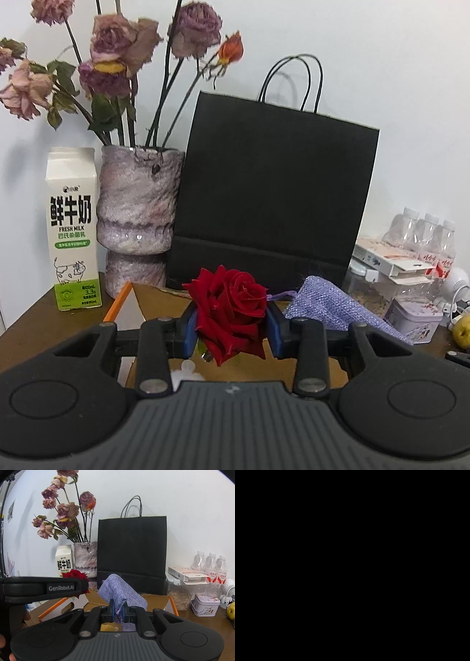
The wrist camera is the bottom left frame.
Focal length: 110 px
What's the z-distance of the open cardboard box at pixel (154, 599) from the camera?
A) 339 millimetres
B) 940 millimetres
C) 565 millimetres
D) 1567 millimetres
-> A
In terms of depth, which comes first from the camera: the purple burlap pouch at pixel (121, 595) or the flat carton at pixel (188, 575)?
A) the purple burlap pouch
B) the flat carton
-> A
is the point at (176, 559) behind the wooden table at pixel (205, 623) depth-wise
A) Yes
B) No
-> A
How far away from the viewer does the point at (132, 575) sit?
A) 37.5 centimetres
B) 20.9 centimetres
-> A
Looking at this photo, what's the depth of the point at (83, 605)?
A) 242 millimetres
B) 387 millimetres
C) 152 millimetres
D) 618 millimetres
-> B
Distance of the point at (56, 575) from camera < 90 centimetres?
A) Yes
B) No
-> A
